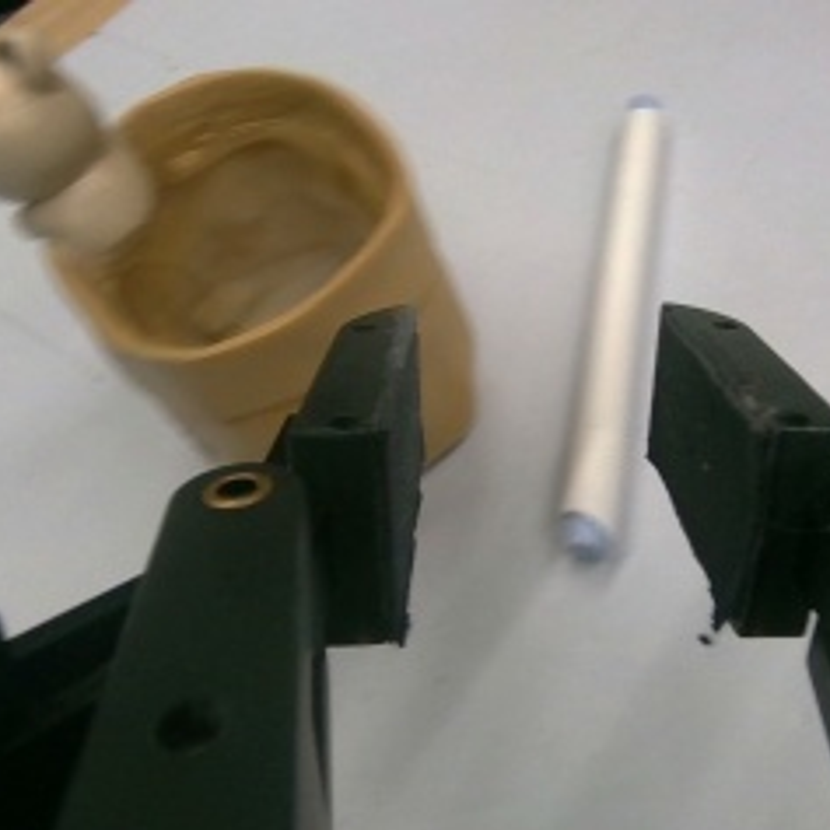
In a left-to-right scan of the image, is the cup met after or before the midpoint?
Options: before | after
before
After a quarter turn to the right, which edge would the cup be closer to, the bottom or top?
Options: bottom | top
top
